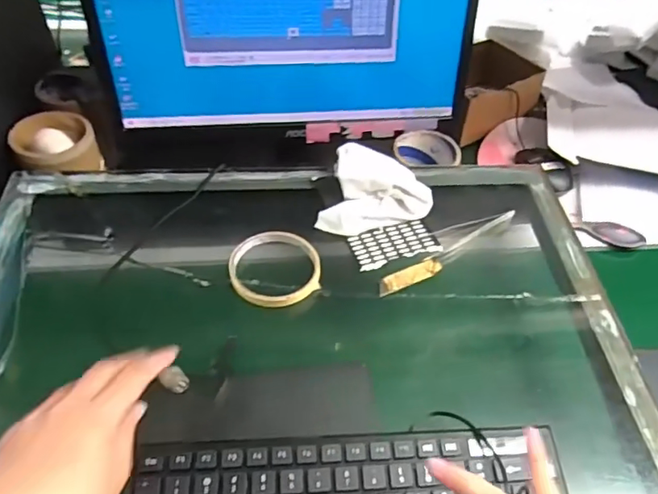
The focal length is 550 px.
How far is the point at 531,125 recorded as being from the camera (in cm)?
80.6

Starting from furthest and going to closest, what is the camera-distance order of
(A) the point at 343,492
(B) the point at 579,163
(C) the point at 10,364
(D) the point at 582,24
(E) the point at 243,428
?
1. (D) the point at 582,24
2. (B) the point at 579,163
3. (E) the point at 243,428
4. (C) the point at 10,364
5. (A) the point at 343,492

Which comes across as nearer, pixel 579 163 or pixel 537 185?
pixel 537 185

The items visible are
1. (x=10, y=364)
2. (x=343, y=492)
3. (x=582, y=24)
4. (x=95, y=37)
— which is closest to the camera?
(x=343, y=492)

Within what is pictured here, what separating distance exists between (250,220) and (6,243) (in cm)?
23.3

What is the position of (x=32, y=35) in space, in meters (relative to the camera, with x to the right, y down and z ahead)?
(-0.384, -0.275, 0.736)

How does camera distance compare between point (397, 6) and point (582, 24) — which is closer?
point (397, 6)

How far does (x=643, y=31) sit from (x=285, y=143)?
64.0cm

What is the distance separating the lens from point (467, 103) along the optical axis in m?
0.755

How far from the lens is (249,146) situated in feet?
2.552

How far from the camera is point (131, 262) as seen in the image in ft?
1.737

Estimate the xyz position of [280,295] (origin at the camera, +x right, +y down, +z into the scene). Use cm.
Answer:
(-4.5, 4.5, 51.0)

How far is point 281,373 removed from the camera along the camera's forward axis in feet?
1.795

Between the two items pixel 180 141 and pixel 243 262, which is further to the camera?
pixel 180 141

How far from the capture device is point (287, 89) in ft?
2.306

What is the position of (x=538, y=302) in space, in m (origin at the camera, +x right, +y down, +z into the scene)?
(0.202, 0.053, 0.522)

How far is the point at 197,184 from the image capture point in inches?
23.74

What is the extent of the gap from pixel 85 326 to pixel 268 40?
0.362m

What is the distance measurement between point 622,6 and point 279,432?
0.937 m

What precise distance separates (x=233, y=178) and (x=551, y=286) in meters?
0.362

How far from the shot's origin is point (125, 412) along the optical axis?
344mm

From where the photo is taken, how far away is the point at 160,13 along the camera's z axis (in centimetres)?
61.2

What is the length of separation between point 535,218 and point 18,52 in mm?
653
